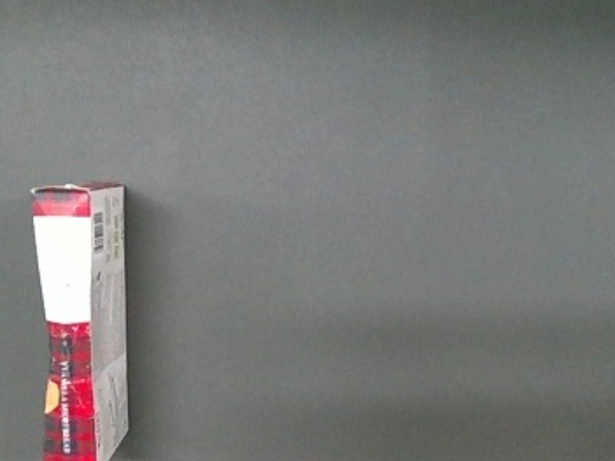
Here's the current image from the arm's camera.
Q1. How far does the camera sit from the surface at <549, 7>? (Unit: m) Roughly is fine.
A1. 0.53 m

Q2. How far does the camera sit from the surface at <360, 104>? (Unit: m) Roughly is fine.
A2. 0.53 m

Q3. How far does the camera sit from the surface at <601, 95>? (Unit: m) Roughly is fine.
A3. 0.54 m

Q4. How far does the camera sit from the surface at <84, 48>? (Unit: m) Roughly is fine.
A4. 0.52 m

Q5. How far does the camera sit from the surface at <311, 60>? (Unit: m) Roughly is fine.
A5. 0.53 m

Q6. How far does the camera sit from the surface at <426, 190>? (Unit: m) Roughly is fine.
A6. 0.54 m

